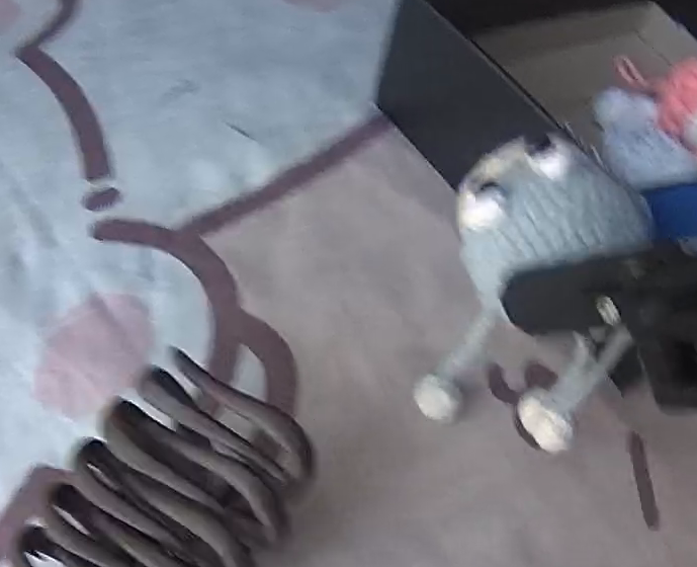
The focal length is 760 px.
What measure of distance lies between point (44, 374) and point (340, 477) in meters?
0.113

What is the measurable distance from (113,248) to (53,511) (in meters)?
0.111

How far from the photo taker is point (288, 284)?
0.950 feet

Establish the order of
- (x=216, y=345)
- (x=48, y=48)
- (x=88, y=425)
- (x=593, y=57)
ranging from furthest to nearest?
(x=593, y=57) > (x=48, y=48) > (x=216, y=345) > (x=88, y=425)

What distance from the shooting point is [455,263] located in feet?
1.003

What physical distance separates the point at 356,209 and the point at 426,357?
73mm

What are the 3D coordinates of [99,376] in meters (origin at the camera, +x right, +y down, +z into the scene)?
(-0.089, 0.030, 0.258)

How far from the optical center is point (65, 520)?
21.6 cm

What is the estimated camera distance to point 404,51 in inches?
12.43

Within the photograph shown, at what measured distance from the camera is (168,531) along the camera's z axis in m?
0.215

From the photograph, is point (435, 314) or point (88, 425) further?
point (435, 314)

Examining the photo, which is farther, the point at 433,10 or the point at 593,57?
the point at 593,57

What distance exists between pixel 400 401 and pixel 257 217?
0.097 meters

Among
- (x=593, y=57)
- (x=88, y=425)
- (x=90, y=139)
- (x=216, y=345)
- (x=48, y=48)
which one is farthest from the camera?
(x=593, y=57)

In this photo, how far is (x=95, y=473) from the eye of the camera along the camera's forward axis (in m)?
0.221

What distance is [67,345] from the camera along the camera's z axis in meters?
0.263

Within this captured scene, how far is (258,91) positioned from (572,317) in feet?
0.747

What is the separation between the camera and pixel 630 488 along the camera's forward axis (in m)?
0.262

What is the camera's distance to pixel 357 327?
0.927ft

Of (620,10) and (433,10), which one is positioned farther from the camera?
(620,10)

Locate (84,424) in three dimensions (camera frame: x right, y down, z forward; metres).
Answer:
(-0.092, 0.045, 0.247)

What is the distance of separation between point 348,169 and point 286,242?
0.048 m

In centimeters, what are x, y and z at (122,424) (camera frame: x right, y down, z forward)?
(-7.2, 4.2, 22.9)
